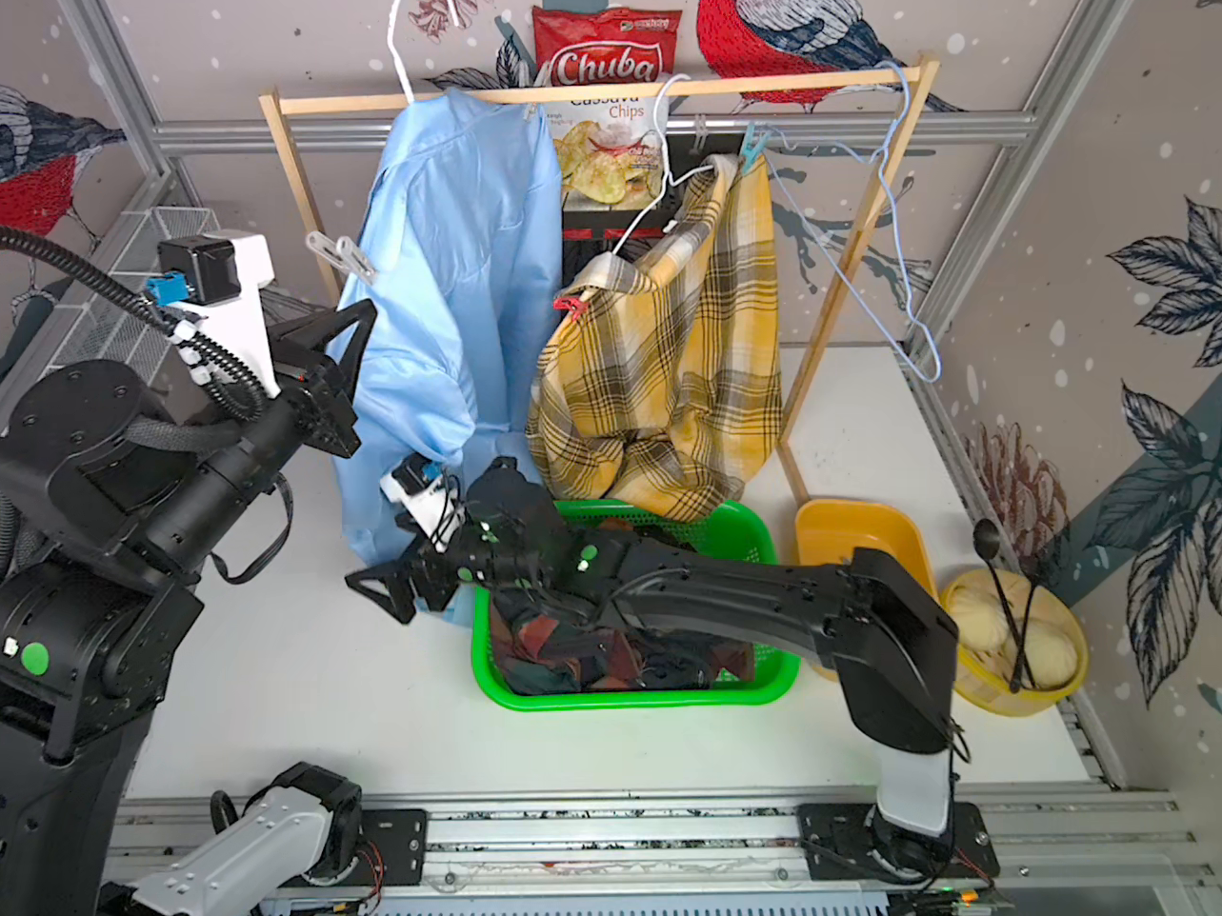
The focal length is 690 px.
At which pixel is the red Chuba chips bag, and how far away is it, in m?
(609, 46), 0.856 m
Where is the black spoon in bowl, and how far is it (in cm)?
(987, 543), 89.9 cm
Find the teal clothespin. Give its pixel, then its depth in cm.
(751, 152), 79.3 cm
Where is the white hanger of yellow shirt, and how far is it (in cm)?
(631, 233), 70.3 cm
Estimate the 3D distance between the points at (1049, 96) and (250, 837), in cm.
122.0
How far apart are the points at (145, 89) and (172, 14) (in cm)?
10.7
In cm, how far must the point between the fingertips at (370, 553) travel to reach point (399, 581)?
10.2
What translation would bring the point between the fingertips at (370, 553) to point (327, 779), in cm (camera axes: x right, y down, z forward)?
-2.9, 20.9, -5.3
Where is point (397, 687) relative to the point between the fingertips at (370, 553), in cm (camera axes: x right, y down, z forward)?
-0.2, 19.5, 13.4
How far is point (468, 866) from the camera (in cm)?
74.0
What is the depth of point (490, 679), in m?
0.787
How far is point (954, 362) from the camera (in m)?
1.185
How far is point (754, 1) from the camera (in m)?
0.862
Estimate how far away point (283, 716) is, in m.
0.965
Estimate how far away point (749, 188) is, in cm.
84.4
